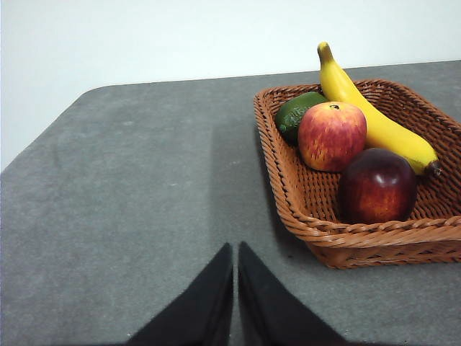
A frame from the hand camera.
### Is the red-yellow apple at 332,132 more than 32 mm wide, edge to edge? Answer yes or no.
Yes.

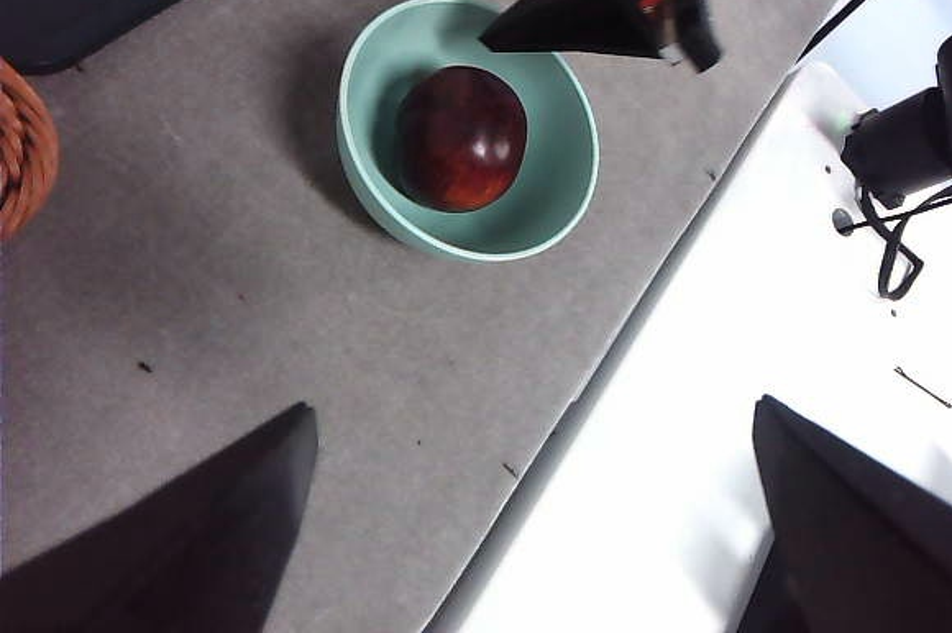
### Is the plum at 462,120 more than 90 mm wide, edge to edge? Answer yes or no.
No.

